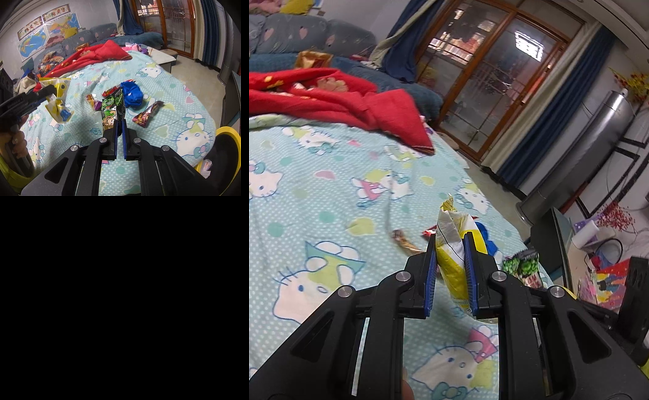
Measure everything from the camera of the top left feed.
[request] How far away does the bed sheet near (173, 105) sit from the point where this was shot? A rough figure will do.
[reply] Roughly 20 cm from the viewpoint.
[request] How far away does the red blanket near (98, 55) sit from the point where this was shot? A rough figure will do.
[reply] Roughly 48 cm from the viewpoint.
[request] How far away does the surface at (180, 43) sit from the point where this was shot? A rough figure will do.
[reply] Roughly 157 cm from the viewpoint.
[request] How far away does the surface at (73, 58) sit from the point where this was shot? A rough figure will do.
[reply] Roughly 58 cm from the viewpoint.
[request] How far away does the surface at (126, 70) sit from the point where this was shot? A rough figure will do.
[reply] Roughly 37 cm from the viewpoint.
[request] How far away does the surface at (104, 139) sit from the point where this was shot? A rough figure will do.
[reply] Roughly 7 cm from the viewpoint.
